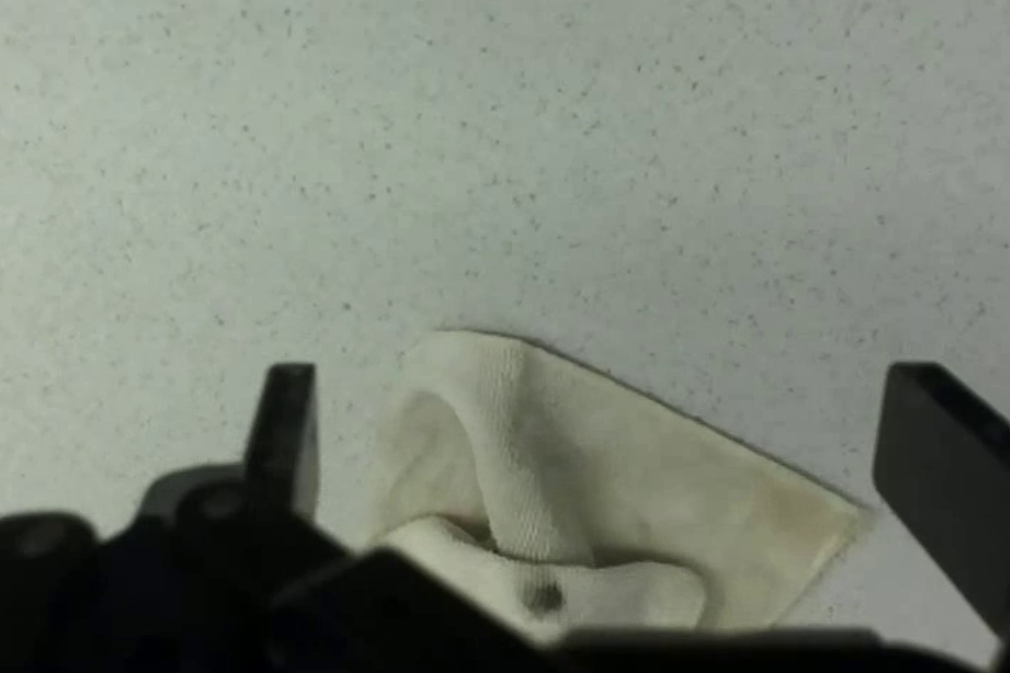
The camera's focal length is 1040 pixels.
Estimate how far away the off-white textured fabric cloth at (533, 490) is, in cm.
41.8
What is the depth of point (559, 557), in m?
0.379
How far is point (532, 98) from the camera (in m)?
0.367
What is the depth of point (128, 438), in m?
0.419
